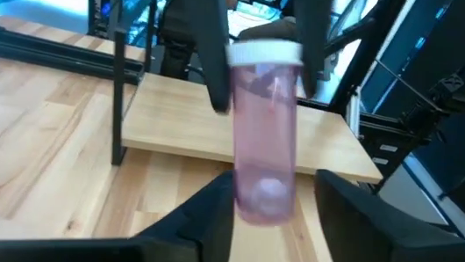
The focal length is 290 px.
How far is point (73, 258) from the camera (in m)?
0.036
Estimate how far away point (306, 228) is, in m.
0.382
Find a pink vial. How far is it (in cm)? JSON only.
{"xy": [265, 60], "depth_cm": 9.2}
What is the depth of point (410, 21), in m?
2.709
